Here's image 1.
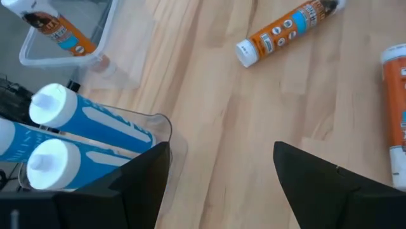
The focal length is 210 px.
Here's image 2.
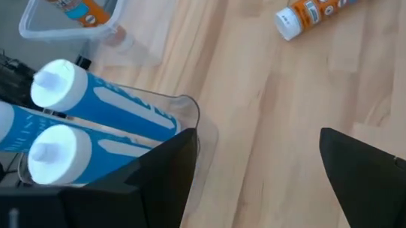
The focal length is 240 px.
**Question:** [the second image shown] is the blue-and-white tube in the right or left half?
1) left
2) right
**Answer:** 1

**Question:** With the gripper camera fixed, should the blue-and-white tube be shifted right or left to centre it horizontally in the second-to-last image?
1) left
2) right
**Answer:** 2

